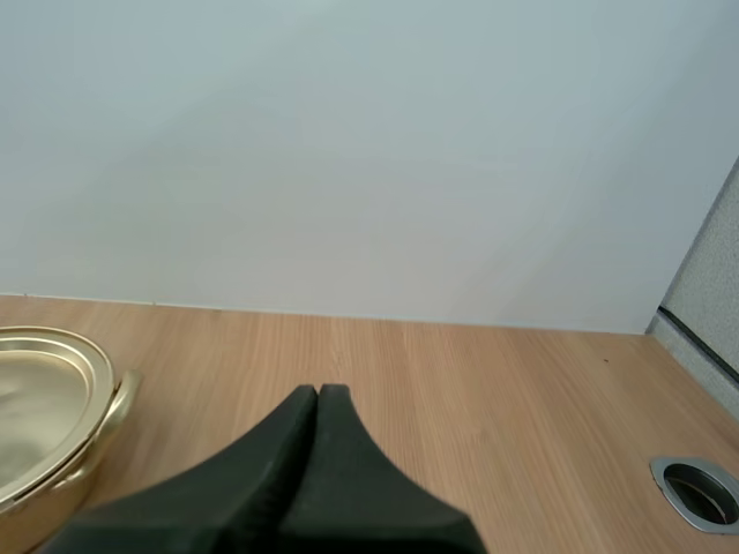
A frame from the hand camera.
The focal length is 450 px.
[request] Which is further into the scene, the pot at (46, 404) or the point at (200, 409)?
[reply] The point at (200, 409).
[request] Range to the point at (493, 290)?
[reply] 52.7 cm.
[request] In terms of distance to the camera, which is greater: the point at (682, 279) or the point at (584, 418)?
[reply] The point at (682, 279).
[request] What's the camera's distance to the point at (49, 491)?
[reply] 25.6 cm.
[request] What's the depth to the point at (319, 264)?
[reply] 49.7 cm.
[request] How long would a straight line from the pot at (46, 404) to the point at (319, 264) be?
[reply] 27.7 cm.
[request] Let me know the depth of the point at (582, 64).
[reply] 40.2 cm.
